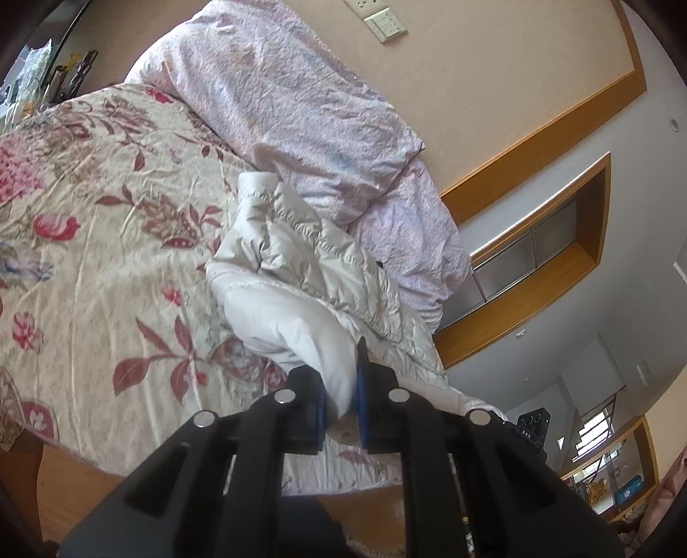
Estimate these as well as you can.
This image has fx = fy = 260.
Input: Which one is more in the foreground, the spot at pixel (325, 196) or the spot at pixel (497, 319)?
Output: The spot at pixel (325, 196) is in front.
Input: what is distance of the spot at pixel (355, 303) to the camera
Answer in feet.
Output: 1.2 ft or so.
Input: Locate any pillows with one point.
Output: (301, 107)
